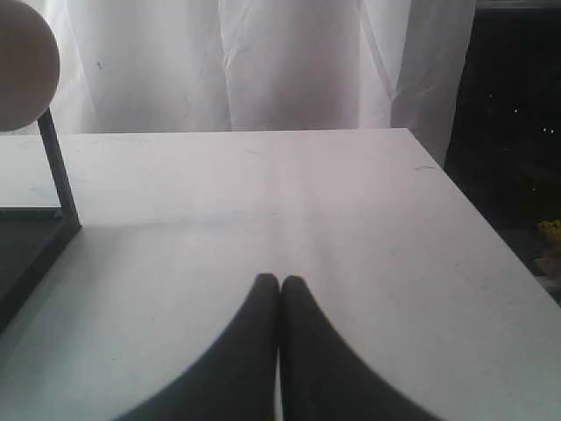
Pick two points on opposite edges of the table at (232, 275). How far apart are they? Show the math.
Real span: about 46.3 cm
Edges: (48, 275), (529, 275)
Span in pixels = 529 - 48 = 481 px
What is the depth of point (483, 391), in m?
0.307
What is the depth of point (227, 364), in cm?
7.3
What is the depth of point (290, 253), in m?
0.449
